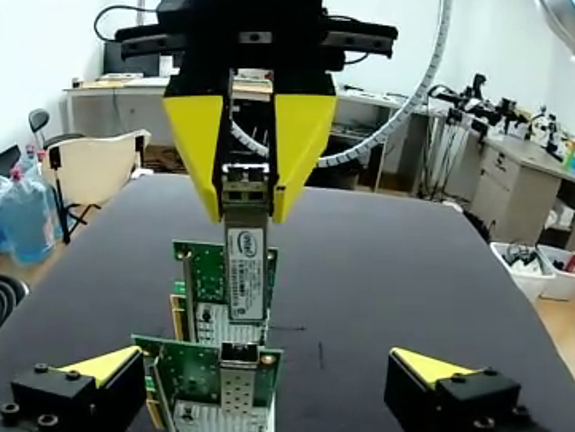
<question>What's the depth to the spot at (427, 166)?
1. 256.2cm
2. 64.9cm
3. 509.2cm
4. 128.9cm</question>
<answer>1.</answer>
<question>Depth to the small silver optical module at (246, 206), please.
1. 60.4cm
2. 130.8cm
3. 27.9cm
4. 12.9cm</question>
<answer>4.</answer>
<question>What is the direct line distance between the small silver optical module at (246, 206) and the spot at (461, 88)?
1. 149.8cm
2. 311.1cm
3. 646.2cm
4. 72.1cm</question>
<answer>2.</answer>
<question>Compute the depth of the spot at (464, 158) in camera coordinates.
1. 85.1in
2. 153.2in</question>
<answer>1.</answer>
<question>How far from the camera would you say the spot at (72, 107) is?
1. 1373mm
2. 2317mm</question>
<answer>2.</answer>
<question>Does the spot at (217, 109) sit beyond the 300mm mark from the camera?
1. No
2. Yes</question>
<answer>1.</answer>
